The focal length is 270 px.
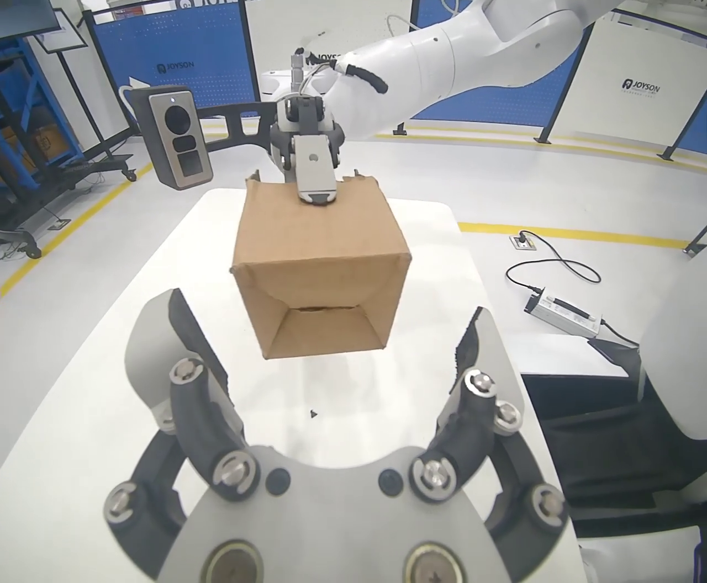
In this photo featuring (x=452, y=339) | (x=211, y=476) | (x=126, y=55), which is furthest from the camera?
(x=126, y=55)

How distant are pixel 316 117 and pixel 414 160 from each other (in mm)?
2476

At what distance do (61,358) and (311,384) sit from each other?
128.1 cm

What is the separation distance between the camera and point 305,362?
1.121 ft

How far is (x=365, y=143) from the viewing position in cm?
258.6

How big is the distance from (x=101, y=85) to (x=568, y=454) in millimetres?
4252

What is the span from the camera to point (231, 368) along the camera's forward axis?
334mm

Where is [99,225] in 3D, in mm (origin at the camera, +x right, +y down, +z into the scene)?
(-1561, -465, 1645)

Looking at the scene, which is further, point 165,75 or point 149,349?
point 165,75

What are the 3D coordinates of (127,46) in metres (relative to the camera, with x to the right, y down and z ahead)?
(-2.009, -2.393, 2.254)

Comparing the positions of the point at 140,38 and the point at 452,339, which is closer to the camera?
the point at 452,339

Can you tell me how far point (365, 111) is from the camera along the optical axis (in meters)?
0.249

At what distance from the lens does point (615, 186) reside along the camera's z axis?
1.912m

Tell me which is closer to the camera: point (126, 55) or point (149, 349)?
point (149, 349)

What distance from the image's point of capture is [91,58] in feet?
7.319

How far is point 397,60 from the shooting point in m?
0.227

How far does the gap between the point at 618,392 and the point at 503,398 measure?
781mm

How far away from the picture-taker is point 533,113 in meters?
2.474

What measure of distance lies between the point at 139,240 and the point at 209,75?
2033 millimetres

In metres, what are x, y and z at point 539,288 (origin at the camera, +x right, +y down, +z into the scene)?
(0.982, -0.039, 1.252)

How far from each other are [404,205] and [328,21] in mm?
2572

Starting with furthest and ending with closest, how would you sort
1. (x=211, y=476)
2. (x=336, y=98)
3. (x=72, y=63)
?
(x=72, y=63) > (x=336, y=98) > (x=211, y=476)

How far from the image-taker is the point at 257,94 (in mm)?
2544
